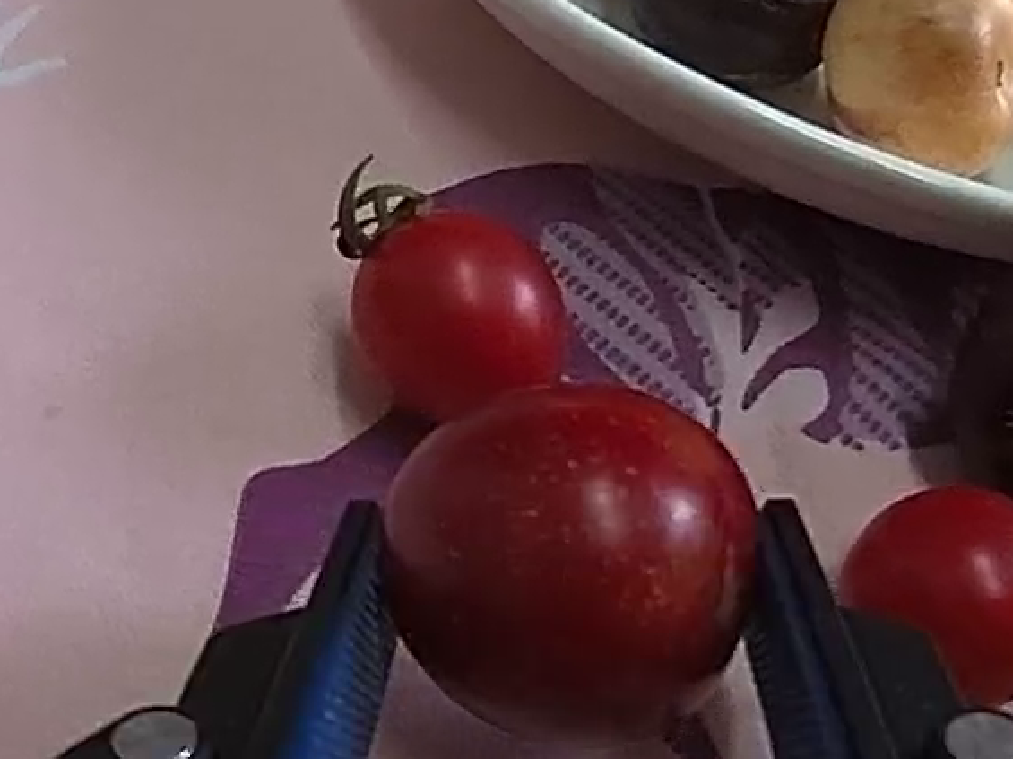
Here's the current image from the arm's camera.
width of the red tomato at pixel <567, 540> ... 0.04 metres
